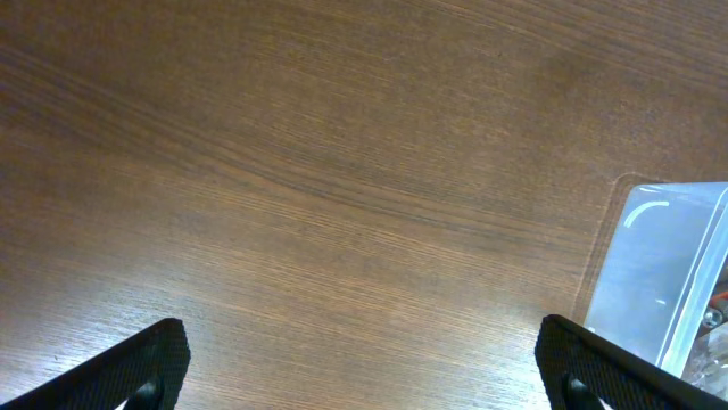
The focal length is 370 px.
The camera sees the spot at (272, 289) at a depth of 30.6 centimetres.
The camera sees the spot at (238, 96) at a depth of 29.0 centimetres.
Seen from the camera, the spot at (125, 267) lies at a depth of 30.1 centimetres.
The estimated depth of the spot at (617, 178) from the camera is 30.3 centimetres.
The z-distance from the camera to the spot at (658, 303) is 31.4 centimetres.
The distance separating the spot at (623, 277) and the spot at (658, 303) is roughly 4.0 centimetres.
